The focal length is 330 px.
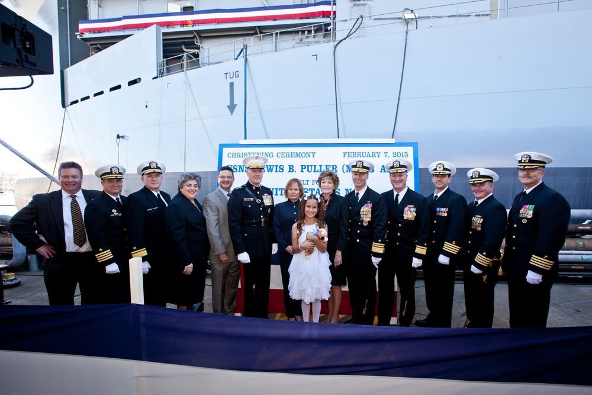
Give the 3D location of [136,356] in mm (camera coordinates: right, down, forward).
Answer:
(-803, 801, 1646)

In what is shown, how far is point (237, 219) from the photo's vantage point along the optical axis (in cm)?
313

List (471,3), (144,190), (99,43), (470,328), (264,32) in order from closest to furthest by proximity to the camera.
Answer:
(470,328) < (144,190) < (471,3) < (264,32) < (99,43)

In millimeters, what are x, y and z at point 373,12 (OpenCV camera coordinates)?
(1588, -3768, 6672)

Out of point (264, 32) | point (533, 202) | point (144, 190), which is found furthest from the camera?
point (264, 32)

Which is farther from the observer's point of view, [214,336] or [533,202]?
[533,202]

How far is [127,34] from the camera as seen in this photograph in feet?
34.9

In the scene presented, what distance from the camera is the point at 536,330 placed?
1.49 meters

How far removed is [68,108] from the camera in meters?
12.7

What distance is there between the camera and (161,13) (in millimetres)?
10711

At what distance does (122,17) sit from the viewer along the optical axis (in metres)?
10.4

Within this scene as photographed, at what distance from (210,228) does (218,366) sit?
5.94 ft

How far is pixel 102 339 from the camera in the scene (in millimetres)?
1674

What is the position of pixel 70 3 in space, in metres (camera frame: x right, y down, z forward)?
(-8.19, -7.02, 11.85)

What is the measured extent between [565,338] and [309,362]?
1.14 m

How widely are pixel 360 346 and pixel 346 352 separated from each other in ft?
0.23

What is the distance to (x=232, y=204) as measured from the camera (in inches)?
124

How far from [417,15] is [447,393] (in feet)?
22.8

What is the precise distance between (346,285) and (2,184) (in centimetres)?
2731

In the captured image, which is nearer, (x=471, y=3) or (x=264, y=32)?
(x=471, y=3)

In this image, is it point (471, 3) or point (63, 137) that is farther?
point (63, 137)

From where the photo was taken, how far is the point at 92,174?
11.5 meters

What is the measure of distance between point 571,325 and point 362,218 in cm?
275
